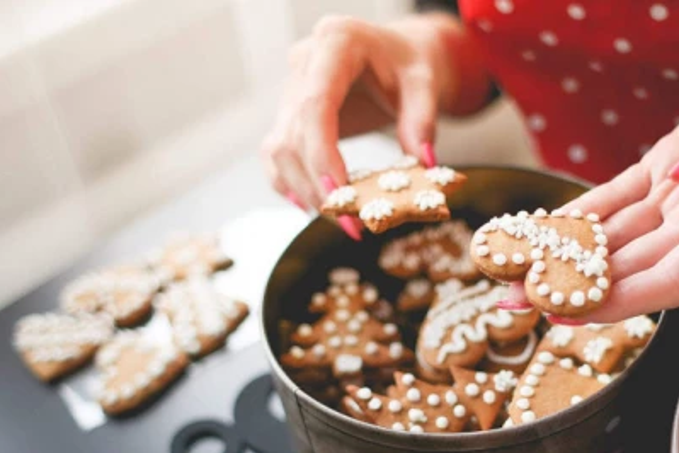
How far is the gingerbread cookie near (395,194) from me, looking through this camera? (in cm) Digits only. 63.0
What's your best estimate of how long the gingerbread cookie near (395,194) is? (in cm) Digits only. 6.7
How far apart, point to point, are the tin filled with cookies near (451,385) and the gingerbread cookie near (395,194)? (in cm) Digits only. 9.8
